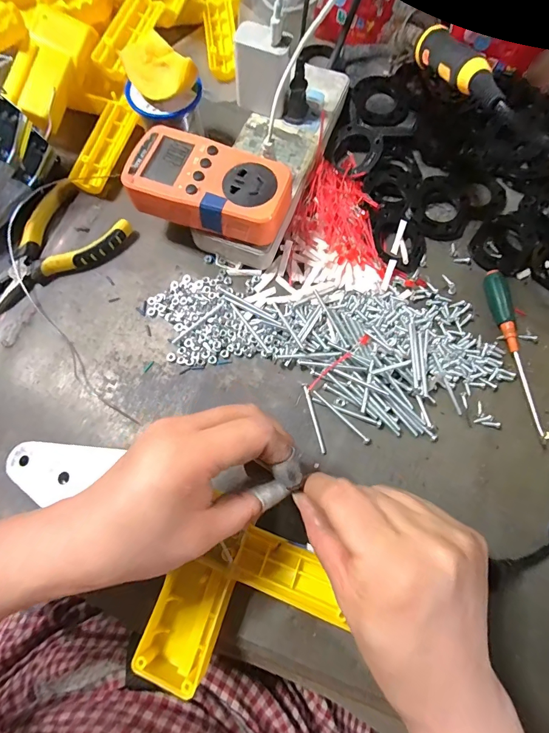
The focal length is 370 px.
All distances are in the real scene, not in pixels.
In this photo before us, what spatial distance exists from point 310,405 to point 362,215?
17.8 centimetres

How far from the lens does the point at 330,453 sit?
11.32 inches

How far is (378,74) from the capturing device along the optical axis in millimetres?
390

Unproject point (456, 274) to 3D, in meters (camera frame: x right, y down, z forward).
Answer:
(0.167, -0.085, 0.340)

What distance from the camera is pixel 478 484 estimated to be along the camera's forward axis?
28.3cm

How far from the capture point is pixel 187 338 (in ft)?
1.023

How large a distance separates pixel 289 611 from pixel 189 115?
1.344 feet

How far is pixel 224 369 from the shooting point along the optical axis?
308 millimetres

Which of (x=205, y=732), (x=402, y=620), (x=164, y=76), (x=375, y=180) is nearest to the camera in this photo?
(x=402, y=620)

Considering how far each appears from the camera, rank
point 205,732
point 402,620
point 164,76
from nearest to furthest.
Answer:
point 402,620 < point 205,732 < point 164,76

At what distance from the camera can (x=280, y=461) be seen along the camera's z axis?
188mm

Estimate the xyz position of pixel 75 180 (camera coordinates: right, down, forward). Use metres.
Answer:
(-0.189, -0.177, 0.351)

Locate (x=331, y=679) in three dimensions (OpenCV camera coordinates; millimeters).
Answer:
(39, 214, 252)

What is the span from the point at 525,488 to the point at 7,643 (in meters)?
0.474

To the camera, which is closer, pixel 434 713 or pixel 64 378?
pixel 434 713

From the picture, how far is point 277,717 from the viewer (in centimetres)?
29.3

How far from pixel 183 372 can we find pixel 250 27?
0.965ft

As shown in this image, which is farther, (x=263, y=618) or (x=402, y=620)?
(x=263, y=618)

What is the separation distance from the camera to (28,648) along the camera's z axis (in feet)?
1.118

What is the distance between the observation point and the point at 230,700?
0.283 m

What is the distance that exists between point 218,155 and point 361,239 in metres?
0.138

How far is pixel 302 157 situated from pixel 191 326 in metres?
0.188

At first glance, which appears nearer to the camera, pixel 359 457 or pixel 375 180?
pixel 359 457
